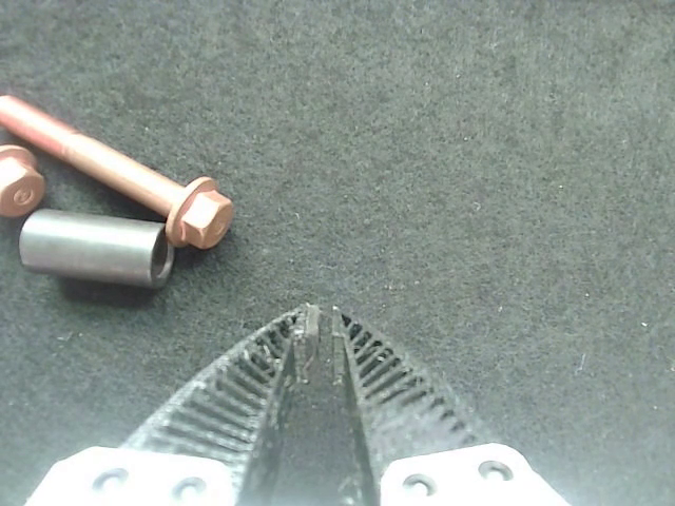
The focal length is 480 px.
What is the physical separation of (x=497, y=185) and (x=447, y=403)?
0.088 metres

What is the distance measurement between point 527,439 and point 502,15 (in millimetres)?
140

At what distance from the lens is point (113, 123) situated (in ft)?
0.530

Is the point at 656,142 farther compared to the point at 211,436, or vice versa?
the point at 656,142

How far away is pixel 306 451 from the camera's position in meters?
0.146

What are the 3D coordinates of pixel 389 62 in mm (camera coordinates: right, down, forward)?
(19, -63, 165)

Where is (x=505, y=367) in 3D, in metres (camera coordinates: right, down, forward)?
(0.054, 0.038, 0.150)

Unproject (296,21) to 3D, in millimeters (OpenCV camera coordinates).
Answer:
(-13, -78, 167)

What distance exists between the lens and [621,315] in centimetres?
15.2

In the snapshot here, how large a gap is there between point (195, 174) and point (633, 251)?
14.5 cm

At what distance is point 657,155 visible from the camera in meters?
0.159

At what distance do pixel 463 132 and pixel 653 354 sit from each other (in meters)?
0.092

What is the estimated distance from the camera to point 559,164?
0.159m

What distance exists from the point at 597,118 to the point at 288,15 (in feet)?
0.363

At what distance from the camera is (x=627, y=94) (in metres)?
0.162

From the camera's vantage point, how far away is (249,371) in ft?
0.337

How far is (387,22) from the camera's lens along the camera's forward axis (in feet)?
0.546

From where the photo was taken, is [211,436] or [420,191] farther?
[420,191]

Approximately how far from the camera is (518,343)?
15.1cm

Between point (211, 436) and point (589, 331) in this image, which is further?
point (589, 331)

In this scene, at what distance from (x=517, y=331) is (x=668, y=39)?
0.115 meters
